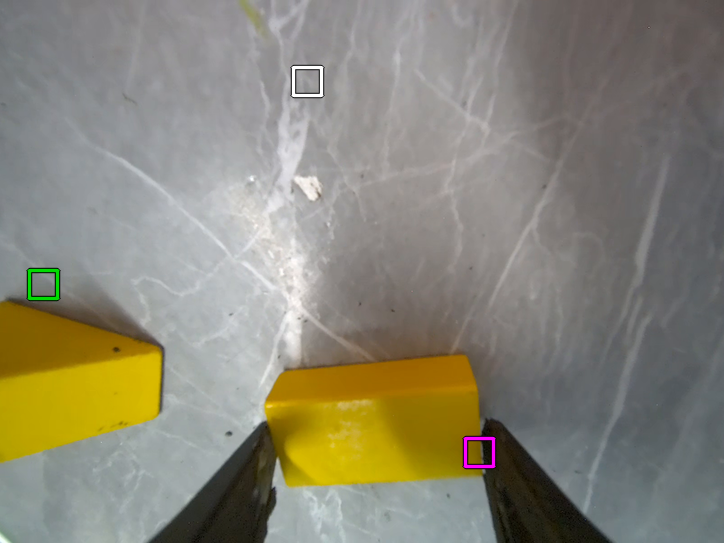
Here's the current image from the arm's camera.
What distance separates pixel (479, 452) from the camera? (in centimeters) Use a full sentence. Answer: From the viewpoint of this photo, pixel (479, 452) is 8.6cm away.
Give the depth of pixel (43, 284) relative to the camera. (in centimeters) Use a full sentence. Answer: The distance between the lens and pixel (43, 284) is 10.6cm.
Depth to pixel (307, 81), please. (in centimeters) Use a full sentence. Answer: From where the picture was taken, pixel (307, 81) is about 7.7cm away.
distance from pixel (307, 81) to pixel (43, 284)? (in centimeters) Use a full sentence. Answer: The distance separating pixel (307, 81) and pixel (43, 284) is roughly 10.6cm.
